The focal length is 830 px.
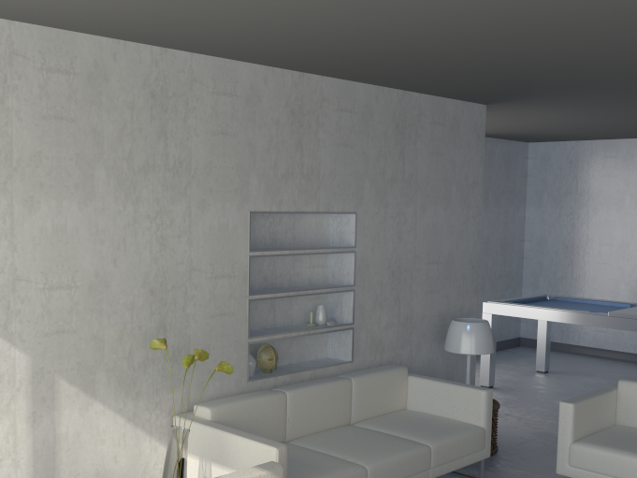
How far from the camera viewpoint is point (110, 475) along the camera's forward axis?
4.11m

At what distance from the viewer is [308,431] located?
190 inches

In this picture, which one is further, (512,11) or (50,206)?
(50,206)

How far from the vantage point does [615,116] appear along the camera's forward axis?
280 inches

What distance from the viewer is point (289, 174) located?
494 centimetres

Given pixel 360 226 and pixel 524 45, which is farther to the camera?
pixel 360 226

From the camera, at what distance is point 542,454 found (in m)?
5.80

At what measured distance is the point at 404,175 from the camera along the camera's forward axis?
5.75 meters

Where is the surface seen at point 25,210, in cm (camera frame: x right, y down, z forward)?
(-132, -13, 374)

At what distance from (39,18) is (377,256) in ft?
9.05

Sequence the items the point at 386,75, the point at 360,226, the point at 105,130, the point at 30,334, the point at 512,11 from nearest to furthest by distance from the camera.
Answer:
the point at 512,11, the point at 30,334, the point at 105,130, the point at 386,75, the point at 360,226

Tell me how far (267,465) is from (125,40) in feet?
7.04

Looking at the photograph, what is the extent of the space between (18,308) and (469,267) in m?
3.68

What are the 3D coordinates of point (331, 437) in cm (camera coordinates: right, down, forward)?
(8, 115, 475)

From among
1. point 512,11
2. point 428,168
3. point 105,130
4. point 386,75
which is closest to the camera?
point 512,11

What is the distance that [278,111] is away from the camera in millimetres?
4857

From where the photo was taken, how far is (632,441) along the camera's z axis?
15.8 ft

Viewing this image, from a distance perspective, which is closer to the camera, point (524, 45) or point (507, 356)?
point (524, 45)

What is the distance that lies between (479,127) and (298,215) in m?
1.87

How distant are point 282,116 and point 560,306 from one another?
419cm

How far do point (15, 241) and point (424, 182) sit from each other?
309 centimetres

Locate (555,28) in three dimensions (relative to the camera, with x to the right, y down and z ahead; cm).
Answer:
(102, -91, 366)

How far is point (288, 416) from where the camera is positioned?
4697mm
